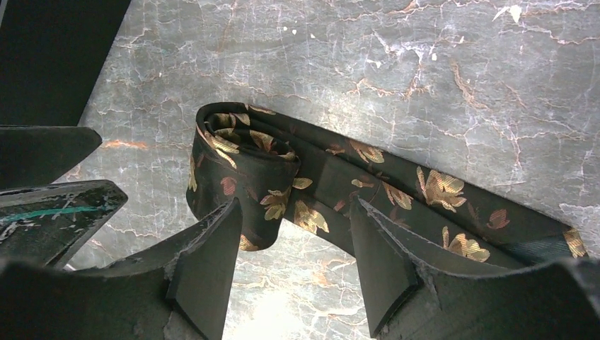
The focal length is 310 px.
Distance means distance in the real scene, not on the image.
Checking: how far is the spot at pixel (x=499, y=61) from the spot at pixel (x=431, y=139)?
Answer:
0.052 metres.
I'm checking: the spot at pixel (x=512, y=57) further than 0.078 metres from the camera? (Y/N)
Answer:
Y.
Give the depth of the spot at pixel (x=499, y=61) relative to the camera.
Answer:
0.163 metres.
